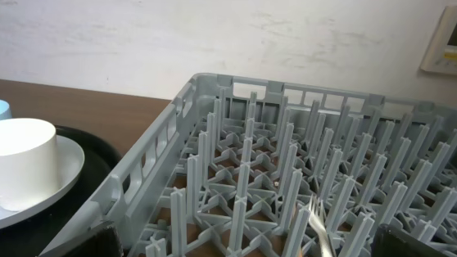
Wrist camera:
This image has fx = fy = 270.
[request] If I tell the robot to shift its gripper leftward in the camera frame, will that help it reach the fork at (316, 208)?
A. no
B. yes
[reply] A
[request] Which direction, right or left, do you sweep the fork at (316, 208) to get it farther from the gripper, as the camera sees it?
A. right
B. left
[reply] A
